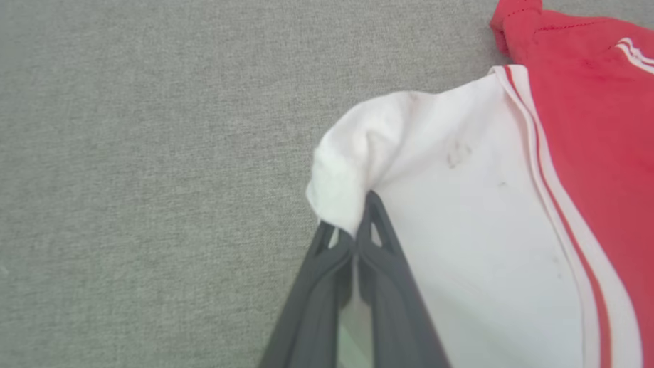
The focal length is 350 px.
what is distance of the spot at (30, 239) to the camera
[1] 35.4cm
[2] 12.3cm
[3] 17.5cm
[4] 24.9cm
3
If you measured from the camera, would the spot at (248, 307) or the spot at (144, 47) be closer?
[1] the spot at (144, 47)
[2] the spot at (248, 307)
2
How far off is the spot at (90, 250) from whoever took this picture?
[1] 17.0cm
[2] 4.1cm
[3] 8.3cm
1
